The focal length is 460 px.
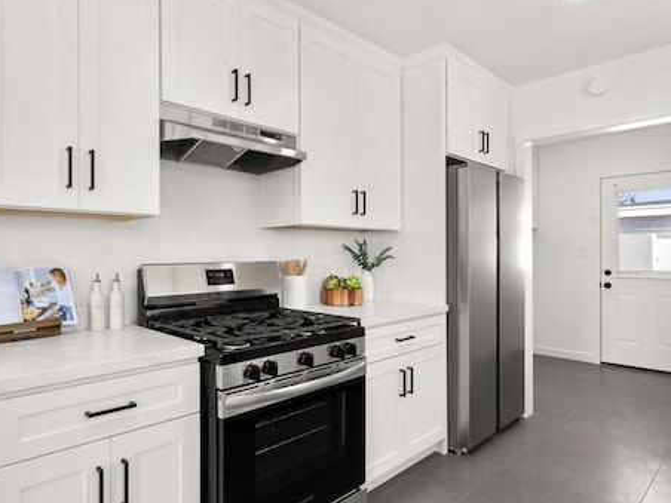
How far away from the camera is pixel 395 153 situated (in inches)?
124

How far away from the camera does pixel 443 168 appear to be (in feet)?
9.99

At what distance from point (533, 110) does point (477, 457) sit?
2.59 meters

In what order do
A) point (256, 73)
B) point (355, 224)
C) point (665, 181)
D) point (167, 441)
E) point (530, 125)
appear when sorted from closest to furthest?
point (167, 441)
point (256, 73)
point (355, 224)
point (530, 125)
point (665, 181)

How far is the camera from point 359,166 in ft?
9.35

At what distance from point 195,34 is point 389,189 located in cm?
155

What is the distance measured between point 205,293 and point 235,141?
2.50 feet

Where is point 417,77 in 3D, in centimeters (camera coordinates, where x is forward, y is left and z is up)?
(317, -53, 115)

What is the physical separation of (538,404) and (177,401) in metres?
3.47

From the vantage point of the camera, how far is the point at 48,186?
5.03 ft

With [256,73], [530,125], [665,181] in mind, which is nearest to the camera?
[256,73]

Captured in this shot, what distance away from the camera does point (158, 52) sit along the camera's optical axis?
1859 millimetres

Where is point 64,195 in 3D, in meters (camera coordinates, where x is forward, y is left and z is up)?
(1.57, 0.98, 0.20)

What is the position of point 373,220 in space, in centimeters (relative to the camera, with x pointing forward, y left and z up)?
(295, -23, 19)

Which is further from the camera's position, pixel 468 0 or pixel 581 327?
pixel 581 327

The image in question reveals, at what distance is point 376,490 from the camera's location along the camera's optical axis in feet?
8.14

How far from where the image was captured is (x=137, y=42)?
70.4 inches

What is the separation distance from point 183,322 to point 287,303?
2.44ft

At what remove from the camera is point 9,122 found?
146cm

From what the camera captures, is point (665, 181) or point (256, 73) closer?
point (256, 73)

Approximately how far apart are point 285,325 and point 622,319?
15.7ft

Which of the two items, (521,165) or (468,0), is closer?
(468,0)

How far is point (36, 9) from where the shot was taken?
1.53 metres
